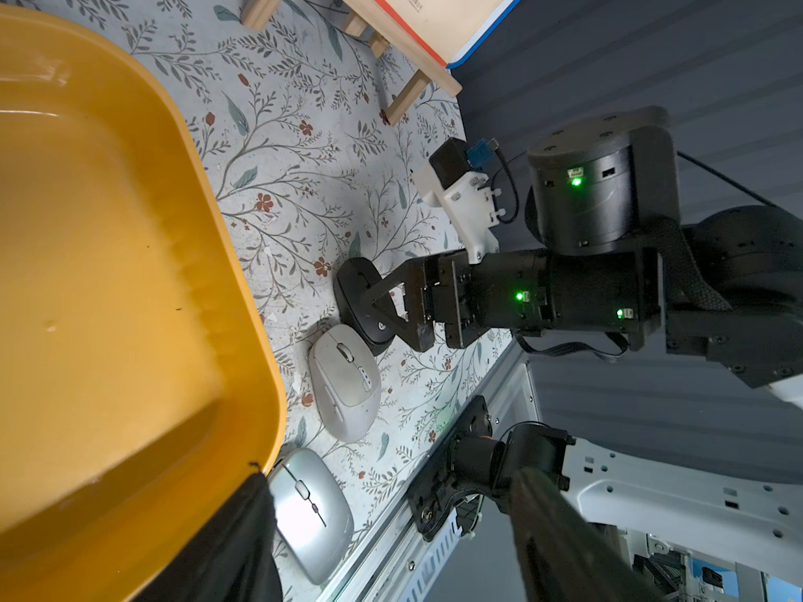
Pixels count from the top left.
EE-frame vertical error the yellow storage box located at [54, 276]	Up: 0.01 m.
hand lateral shift for the yellow storage box located at [54, 276]	Left: 0.18 m.
L/R of the black mouse located at [356, 298] w.r.t. gripper	Left.
the black mouse located at [356, 298] depth (from camera)	0.33 m.
the yellow storage box located at [54, 276] depth along approach from the gripper tips	0.11 m.
